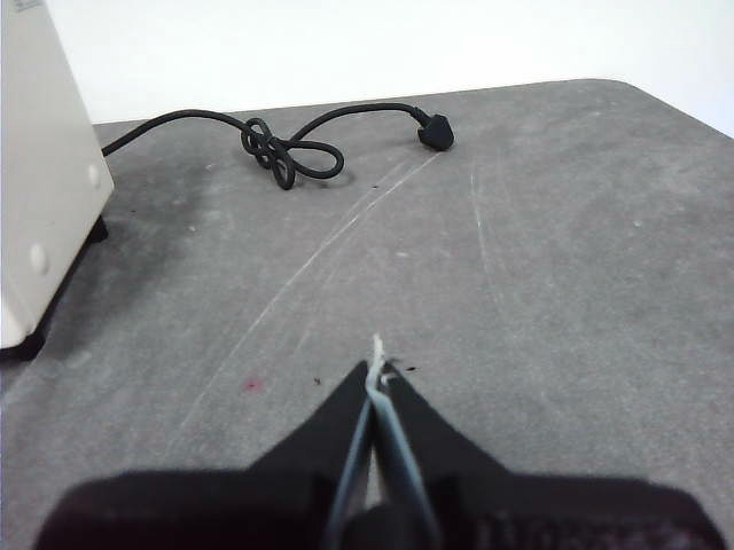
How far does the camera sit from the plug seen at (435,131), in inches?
around 20.8 in

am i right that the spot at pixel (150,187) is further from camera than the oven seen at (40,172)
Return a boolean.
true

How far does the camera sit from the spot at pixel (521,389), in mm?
around 269 mm

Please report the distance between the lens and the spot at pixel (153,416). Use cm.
around 26.7 cm

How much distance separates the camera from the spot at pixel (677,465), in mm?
around 230 mm

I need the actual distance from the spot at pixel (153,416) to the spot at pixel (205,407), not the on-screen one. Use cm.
around 2.6 cm

